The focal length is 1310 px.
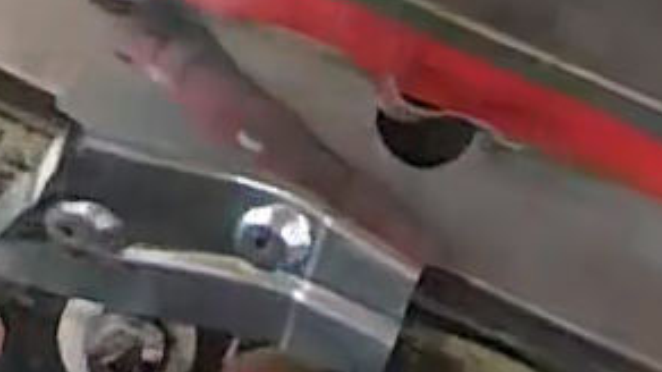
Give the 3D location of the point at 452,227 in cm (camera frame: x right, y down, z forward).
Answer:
(5.8, 2.0, 64.2)

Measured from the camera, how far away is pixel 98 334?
0.652 m

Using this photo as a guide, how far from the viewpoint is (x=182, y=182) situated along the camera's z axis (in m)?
0.608

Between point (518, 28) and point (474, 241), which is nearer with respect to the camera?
point (518, 28)

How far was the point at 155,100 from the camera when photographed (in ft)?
1.977

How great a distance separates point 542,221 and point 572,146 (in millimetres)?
39

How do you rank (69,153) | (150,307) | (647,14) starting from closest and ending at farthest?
(647,14) < (69,153) < (150,307)

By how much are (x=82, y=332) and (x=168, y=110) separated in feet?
0.422

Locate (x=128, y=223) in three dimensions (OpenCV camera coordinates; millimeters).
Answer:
(-95, 18, 614)

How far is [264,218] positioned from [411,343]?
0.105 meters

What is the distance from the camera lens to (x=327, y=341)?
25.08 inches

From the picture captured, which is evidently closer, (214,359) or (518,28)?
(518,28)

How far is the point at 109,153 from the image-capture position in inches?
23.30

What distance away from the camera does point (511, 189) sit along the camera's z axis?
25.21 inches

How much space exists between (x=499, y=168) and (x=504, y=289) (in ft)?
0.190

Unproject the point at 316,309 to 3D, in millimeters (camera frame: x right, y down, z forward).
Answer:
(-7, 59, 629)

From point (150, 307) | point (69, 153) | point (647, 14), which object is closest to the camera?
point (647, 14)

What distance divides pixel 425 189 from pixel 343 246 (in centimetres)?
5.4

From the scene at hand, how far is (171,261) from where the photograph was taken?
0.627 meters

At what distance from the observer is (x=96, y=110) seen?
1.936 ft

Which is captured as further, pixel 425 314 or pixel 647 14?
pixel 425 314

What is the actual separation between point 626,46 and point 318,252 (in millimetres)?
172

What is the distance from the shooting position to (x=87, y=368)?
653 mm
